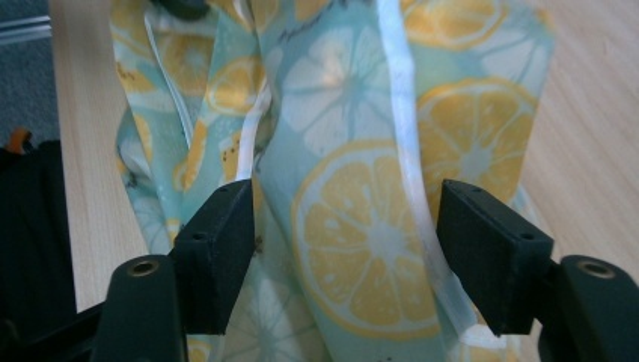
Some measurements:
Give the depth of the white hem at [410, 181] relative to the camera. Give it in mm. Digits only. 95
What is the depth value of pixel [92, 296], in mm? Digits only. 163
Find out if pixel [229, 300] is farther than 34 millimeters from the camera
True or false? True
